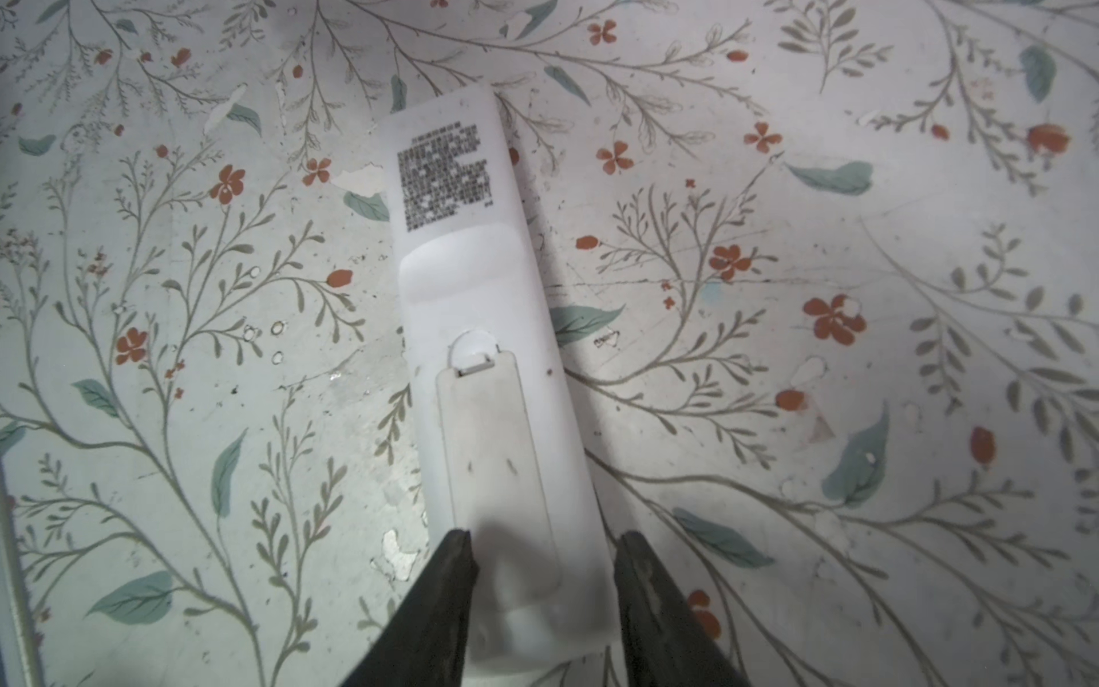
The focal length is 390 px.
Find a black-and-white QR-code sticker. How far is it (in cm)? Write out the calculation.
Location: (444, 184)
Opposite edges: (402, 186), (486, 159)
Span in pixels = sqrt((486 - 402)^2 + (186 - 159)^2) = 88 px
True span ≈ 3.2 cm
Depth = focal length * true span / span in pixels = 390 * 3.2 / 88 = 14.2 cm
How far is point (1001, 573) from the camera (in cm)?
10.0
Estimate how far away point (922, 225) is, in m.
0.13
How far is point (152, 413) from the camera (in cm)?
15.3
